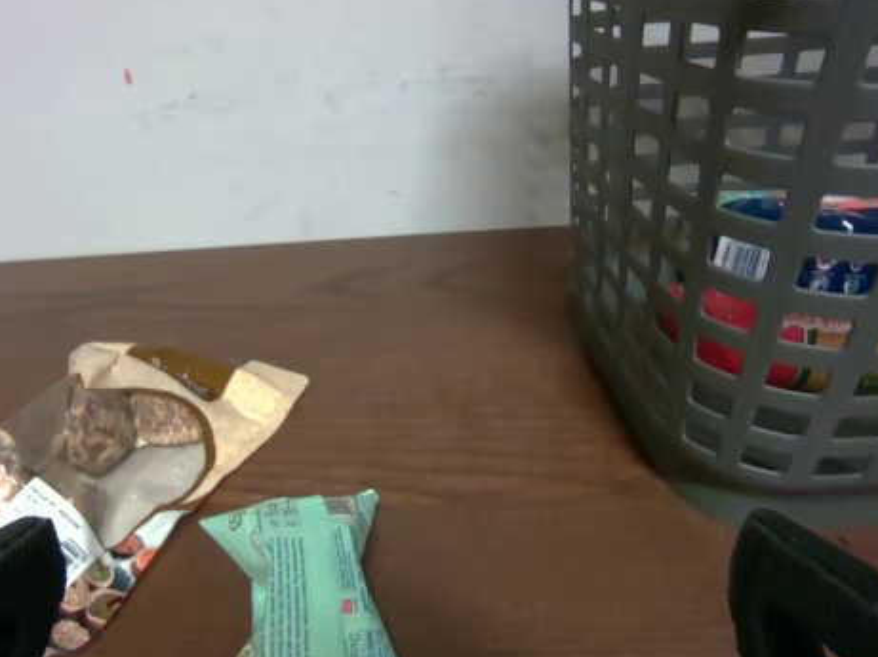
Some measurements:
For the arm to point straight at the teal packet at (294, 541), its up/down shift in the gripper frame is 11.2 cm down.
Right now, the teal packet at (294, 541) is 16.3 cm from the gripper tips.
